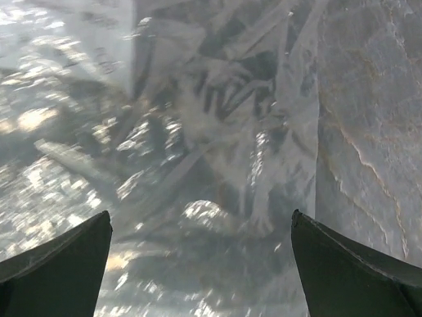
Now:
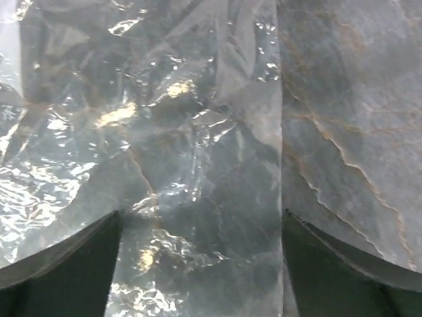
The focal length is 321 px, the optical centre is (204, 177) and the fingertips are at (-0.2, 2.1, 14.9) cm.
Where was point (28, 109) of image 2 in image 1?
[135, 109]
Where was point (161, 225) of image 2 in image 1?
[224, 206]
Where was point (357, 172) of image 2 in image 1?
[369, 169]
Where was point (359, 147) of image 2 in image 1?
[371, 151]
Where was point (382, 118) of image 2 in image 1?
[388, 130]
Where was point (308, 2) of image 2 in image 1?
[341, 41]
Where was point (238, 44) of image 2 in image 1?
[291, 69]
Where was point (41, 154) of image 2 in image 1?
[139, 147]
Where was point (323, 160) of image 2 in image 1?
[346, 159]
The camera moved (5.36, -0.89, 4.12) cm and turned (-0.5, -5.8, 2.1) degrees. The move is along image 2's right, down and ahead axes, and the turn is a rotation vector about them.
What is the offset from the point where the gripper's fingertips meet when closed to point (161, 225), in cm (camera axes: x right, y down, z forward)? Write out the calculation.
Same point in image 1: (224, 206)
Lens distortion: small
Corrected for the turn = (224, 206) rotated by (0.5, 5.8, -2.1) degrees = (258, 202)
Disparity in x = 258 - 161 = 97 px
Pixels from centre = 258 - 204 = 54 px
Depth = (focal length * move right - pixels from centre * move ahead) / disparity = (321 * 5.36 - 54 * 4.12) / 97 = (1720.56 - 222.48) / 97 = 1498.08 / 97 = 15.4 cm
Right of the camera = (x - centre x) * depth / focal length = (161 - 204) * 15.4 / 321 = -2.1 cm
Down from the camera = (y - centre y) * depth / focal length = (225 - 177) * 15.4 / 321 = 2.3 cm
Offset = (right, down, depth) - fingertips = (-2.1, 2.3, 15.4) - (-0.2, 2.1, 14.9) = (-1.9, 0.2, 0.5) cm
Between the fingers? yes
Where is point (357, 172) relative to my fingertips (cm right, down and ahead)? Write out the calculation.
Same point in image 1: (369, 169)
Lens distortion: small
Corrected for the turn = (369, 169) rotated by (0.5, 5.8, -2.1) degrees = (412, 159)
Disparity in x = 412 - 357 = 55 px
Pixels from centre = 412 - 204 = 208 px
Depth = (focal length * move right - pixels from centre * move ahead) / disparity = (321 * 5.36 - 208 * 4.12) / 55 = (1720.56 - 856.96) / 55 = 863.6 / 55 = 15.7 cm
Right of the camera = (x - centre x) * depth / focal length = (357 - 204) * 15.7 / 321 = 7.5 cm
Down from the camera = (y - centre y) * depth / focal length = (172 - 177) * 15.7 / 321 = -0.2 cm
Offset = (right, down, depth) - fingertips = (7.5, -0.2, 15.7) - (-0.2, 2.1, 14.9) = (7.7, -2.3, 0.8) cm
Between the fingers? no
